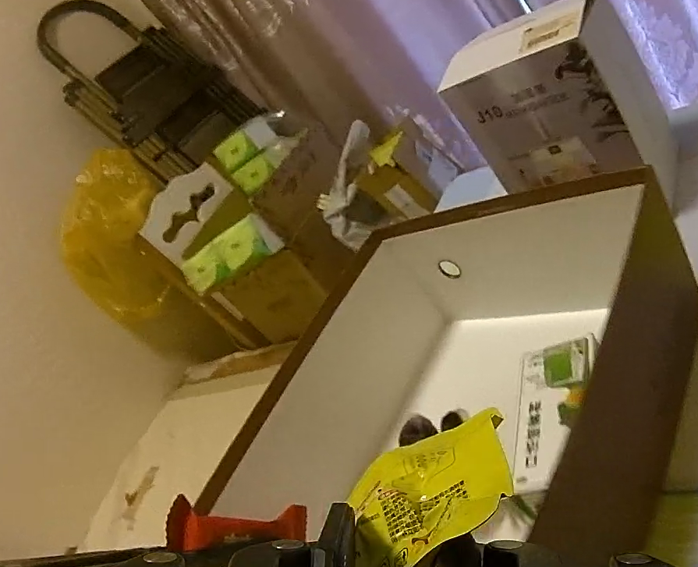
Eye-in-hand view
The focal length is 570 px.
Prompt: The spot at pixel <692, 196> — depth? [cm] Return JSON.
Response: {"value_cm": 43.4}

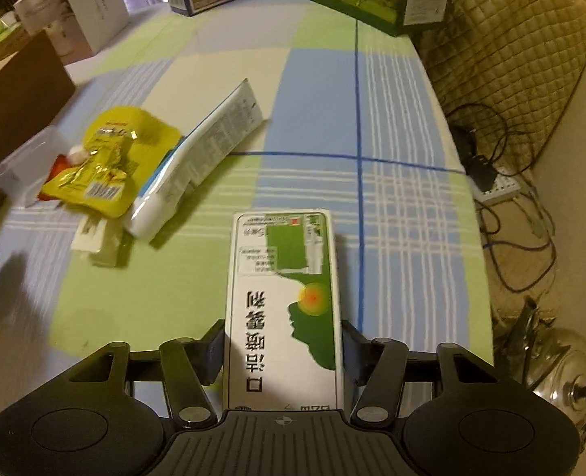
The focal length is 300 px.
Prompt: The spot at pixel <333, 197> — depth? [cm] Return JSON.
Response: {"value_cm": 20.9}

